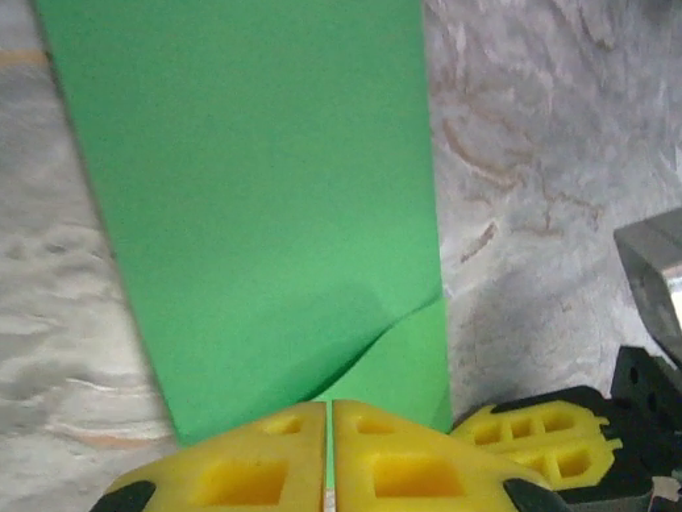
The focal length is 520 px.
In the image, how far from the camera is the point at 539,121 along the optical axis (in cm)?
20.9

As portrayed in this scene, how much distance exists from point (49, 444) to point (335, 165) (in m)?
0.091

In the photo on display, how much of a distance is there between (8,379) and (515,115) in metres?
0.181

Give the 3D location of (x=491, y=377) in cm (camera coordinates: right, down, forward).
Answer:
(6.2, 5.0, 21.6)

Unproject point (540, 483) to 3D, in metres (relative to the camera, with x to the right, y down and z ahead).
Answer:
(0.024, 0.028, 0.065)

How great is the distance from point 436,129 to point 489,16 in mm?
47

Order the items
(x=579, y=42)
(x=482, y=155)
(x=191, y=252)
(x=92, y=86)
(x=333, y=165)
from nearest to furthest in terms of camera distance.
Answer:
1. (x=92, y=86)
2. (x=191, y=252)
3. (x=333, y=165)
4. (x=482, y=155)
5. (x=579, y=42)

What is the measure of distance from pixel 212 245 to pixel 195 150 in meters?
0.022

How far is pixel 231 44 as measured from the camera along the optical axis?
11.1cm

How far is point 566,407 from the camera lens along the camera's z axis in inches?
7.31

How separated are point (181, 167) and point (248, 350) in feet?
0.159

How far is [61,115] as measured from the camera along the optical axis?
9.1cm

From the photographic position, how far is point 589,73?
0.232 metres

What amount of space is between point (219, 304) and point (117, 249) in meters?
0.028

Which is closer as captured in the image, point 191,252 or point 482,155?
point 191,252

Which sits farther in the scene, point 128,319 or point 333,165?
point 333,165

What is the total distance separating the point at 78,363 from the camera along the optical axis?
0.101m

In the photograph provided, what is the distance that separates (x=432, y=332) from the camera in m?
0.180

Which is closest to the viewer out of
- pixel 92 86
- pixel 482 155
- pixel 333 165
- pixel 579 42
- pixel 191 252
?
pixel 92 86

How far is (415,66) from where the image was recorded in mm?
154

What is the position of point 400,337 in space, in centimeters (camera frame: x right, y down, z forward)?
(1.9, 2.6, 16.8)

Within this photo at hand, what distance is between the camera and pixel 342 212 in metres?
0.143

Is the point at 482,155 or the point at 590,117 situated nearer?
the point at 482,155
